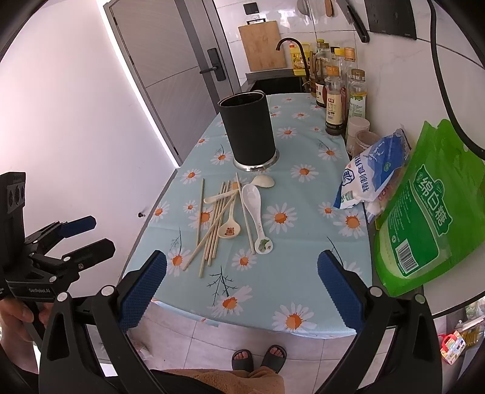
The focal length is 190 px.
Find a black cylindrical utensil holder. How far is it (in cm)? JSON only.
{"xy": [245, 112], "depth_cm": 33.9}
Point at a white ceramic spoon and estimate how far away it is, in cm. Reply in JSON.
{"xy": [250, 193], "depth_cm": 36.9}
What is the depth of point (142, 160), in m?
1.589
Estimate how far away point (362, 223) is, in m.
0.282
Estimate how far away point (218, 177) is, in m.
0.460
